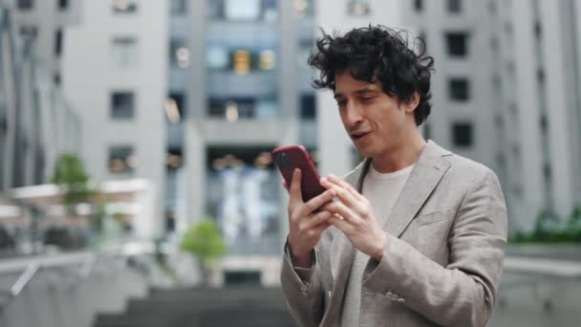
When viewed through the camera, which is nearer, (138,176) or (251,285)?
(251,285)

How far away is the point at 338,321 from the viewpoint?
1871 millimetres

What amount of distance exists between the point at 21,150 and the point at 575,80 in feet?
31.3

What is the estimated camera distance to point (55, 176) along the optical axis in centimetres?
1305

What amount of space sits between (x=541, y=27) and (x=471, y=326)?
50.0ft

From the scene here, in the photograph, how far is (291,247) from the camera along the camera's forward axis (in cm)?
182

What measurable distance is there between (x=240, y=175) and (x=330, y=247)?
24.6 m

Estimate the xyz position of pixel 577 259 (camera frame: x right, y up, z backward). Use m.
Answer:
(2.82, -0.94, -6.44)

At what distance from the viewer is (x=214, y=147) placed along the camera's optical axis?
26578mm

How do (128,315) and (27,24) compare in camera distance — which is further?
(27,24)

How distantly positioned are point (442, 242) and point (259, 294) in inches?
468

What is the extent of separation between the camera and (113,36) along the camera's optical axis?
2334 cm

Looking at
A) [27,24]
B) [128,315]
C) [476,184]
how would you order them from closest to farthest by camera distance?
[476,184] < [128,315] < [27,24]

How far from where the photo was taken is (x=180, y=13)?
988 inches

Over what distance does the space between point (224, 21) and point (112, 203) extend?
11817mm

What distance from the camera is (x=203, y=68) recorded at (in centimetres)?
2577

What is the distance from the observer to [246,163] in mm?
27156

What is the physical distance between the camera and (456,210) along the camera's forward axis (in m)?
1.72

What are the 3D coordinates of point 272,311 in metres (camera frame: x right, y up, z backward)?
(-0.29, -2.40, -10.62)

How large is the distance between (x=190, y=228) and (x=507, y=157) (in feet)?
37.0

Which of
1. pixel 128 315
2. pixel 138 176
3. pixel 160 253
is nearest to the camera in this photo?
pixel 128 315

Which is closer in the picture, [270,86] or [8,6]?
[8,6]

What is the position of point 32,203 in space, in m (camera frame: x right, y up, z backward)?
(-4.04, -0.62, -10.22)
